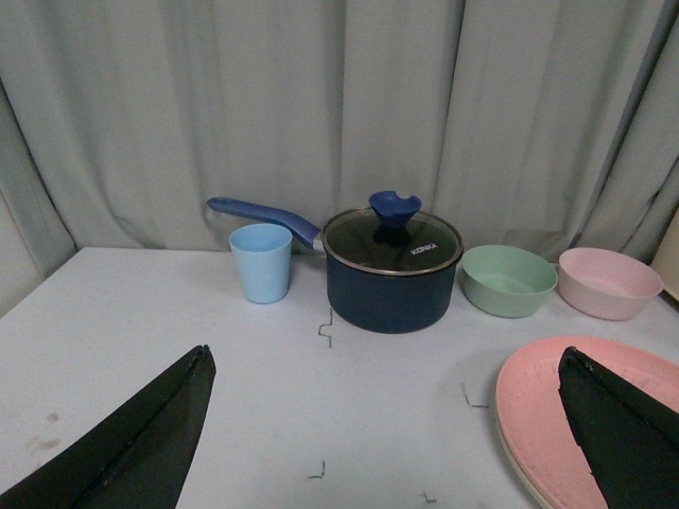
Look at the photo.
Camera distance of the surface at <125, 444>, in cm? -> Roughly 6.8 cm.
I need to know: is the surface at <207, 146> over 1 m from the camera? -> No.
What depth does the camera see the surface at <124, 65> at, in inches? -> Roughly 18.9 in.
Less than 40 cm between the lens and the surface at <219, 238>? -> No.
